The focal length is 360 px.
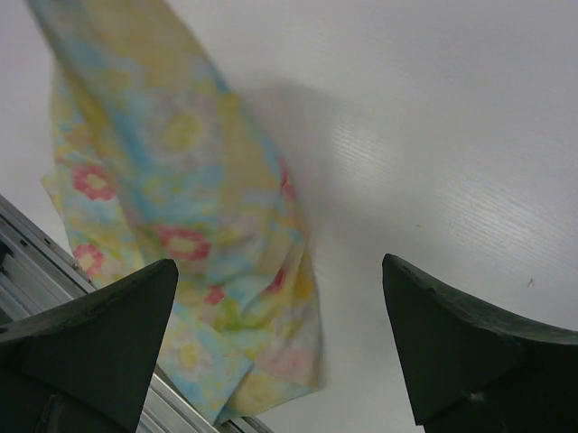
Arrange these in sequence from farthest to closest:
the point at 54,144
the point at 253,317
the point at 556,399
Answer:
1. the point at 54,144
2. the point at 253,317
3. the point at 556,399

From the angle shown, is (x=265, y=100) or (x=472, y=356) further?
(x=265, y=100)

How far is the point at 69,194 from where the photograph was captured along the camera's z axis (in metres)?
0.419

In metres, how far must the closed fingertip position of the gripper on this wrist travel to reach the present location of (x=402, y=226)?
0.174

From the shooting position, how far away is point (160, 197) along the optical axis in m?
0.369

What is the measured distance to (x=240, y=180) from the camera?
33.8 centimetres

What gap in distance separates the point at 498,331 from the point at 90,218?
17.00 inches

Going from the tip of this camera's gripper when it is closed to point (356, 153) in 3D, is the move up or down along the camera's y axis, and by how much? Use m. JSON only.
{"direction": "up", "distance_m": 0.076}

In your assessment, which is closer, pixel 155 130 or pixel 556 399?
pixel 556 399

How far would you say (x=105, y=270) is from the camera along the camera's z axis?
0.398 meters

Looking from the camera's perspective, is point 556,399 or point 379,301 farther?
point 379,301

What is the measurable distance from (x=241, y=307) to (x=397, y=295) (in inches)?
9.34

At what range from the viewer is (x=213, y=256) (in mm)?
344

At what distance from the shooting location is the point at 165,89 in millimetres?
371

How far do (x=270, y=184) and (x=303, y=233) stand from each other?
0.179ft

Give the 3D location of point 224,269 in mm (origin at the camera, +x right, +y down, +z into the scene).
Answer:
(-64, 48, 343)

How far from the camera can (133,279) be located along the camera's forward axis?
11.7 centimetres

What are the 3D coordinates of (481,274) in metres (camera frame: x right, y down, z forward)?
(0.147, 0.043, 0.272)

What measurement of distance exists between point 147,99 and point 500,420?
40.0cm

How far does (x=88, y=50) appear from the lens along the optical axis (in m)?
0.408

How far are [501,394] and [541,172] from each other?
25.1cm

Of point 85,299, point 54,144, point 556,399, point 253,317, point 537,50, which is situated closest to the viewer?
point 556,399

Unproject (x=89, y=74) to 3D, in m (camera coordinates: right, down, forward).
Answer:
(-0.231, -0.167, 0.407)

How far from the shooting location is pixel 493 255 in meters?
0.269

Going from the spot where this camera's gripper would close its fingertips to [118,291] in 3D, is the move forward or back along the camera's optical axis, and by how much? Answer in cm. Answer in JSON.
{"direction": "back", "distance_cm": 4.4}

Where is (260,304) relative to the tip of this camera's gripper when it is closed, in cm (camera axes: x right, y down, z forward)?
(-2.3, 6.1, 18.7)

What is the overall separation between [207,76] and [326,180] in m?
0.166
